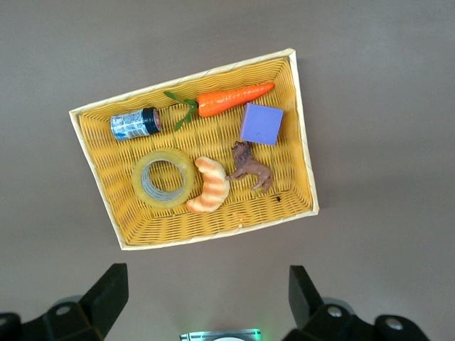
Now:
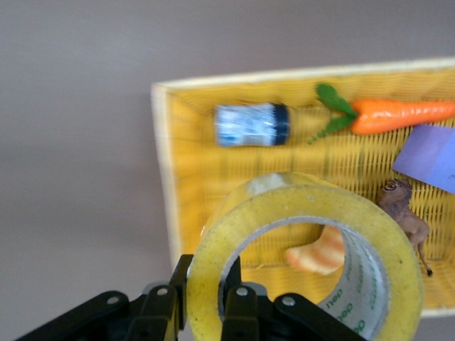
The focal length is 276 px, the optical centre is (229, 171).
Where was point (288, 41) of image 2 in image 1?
[151, 65]
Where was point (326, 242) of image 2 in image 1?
[205, 190]
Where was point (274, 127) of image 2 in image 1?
[143, 123]
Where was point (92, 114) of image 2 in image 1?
[43, 135]
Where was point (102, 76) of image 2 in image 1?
[43, 109]
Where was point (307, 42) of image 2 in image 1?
[164, 63]
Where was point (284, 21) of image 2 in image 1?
[146, 53]
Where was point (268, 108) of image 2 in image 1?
[140, 112]
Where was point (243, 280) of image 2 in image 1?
[164, 226]
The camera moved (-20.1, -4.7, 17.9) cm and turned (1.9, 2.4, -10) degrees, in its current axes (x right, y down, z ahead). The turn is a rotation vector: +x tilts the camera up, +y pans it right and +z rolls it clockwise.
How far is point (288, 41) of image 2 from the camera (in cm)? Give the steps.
Match in image 1: (151, 65)
Lens distortion: small
Corrected for the turn = (151, 65) rotated by (-1.9, -2.4, 10) degrees = (158, 61)
Shift in x = 158 - 288 = -130 px
Pixels from centre = 158 - 229 = -71 px
Depth = (focal length * move right - pixels from centre * move ahead) / shift = (276 * (-20.1) - (-71) * 17.9) / (-130) = (-5547.6 - (-1270.9)) / (-130) = -4276.7 / (-130) = 32.9 cm
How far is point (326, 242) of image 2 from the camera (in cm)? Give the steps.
Match in image 1: (205, 190)
Lens distortion: small
Corrected for the turn = (205, 190) rotated by (-1.9, -2.4, 10) degrees = (190, 194)
Shift in x = 190 - 326 = -136 px
Pixels from centre = 190 - 229 = -39 px
Depth = (focal length * move right - pixels from centre * move ahead) / shift = (276 * (-20.1) - (-39) * 17.9) / (-136) = (-5547.6 - (-698.1)) / (-136) = -4849.5 / (-136) = 35.7 cm
